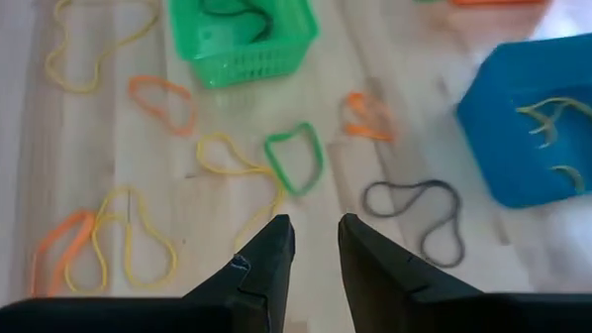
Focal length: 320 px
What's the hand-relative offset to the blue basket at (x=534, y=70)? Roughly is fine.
Right by 21 cm, then up by 4 cm, then forward by 20 cm
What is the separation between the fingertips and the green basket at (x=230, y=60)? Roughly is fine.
20 cm
